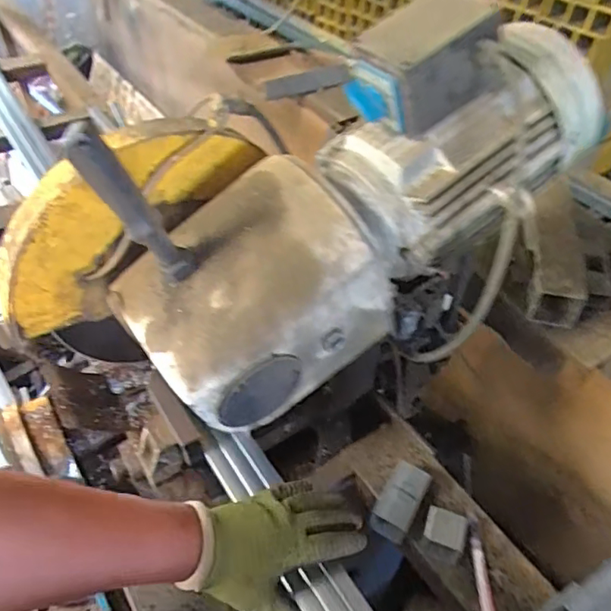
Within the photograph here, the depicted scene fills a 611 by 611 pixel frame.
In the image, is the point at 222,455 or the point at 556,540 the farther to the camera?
the point at 556,540

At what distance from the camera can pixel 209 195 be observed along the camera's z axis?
61.2cm

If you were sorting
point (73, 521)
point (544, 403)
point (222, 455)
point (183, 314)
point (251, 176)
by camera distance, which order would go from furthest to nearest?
1. point (544, 403)
2. point (222, 455)
3. point (251, 176)
4. point (183, 314)
5. point (73, 521)

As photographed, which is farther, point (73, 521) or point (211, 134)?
point (211, 134)

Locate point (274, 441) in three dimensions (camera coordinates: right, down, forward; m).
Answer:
(-0.051, 0.219, 0.885)

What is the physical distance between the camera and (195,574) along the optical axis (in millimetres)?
504

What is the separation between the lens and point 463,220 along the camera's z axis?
0.585 m

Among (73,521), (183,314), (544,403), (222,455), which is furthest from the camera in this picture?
(544,403)

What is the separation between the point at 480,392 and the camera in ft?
4.350

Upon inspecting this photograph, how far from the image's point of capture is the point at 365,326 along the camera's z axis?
1.945ft

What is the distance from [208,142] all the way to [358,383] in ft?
1.747

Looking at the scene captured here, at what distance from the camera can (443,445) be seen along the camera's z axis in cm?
129.7

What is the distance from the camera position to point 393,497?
2.135 feet

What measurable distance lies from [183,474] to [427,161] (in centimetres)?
49.4

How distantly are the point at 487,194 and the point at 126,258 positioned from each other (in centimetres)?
39.6

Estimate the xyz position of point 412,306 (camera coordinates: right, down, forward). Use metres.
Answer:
(0.175, 0.002, 0.897)

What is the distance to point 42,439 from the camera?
2.237 feet

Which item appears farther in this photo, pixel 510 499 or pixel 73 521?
pixel 510 499

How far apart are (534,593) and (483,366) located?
71.1 cm

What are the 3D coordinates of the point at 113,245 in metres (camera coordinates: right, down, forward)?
(-0.205, -0.063, 0.586)

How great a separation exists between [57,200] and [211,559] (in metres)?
0.363

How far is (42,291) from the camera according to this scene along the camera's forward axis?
0.570 meters

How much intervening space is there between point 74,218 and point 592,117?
557 millimetres
